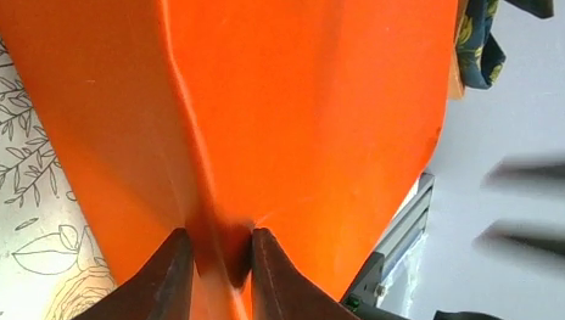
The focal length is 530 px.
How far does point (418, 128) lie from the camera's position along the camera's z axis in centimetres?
26.2

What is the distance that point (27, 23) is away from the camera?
0.376ft

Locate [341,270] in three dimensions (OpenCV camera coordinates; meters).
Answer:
(0.023, 0.044, 0.212)

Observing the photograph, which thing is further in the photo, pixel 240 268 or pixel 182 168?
pixel 240 268

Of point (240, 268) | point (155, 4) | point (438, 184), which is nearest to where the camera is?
point (155, 4)

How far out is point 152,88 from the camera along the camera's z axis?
0.353 ft

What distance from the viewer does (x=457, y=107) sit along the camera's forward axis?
0.66 m

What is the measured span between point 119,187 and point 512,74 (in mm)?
581

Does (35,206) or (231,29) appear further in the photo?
(35,206)

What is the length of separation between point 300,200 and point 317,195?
0.038 feet

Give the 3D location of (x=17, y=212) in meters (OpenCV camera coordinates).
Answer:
(-0.077, 0.015, 0.143)

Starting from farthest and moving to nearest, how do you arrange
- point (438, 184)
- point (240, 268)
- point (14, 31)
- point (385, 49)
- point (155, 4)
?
1. point (438, 184)
2. point (385, 49)
3. point (240, 268)
4. point (14, 31)
5. point (155, 4)

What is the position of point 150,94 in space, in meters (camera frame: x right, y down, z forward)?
(-0.028, -0.014, 0.109)

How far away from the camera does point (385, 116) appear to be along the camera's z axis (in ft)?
0.70

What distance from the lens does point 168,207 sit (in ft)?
0.44

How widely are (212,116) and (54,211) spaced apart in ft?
0.24

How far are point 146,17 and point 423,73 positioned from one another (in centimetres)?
17.3

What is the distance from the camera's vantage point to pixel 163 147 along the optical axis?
4.65 inches

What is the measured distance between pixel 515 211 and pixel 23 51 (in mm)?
645

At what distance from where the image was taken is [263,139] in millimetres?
135

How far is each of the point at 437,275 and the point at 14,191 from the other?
0.67 metres

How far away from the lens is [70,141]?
13.8 cm
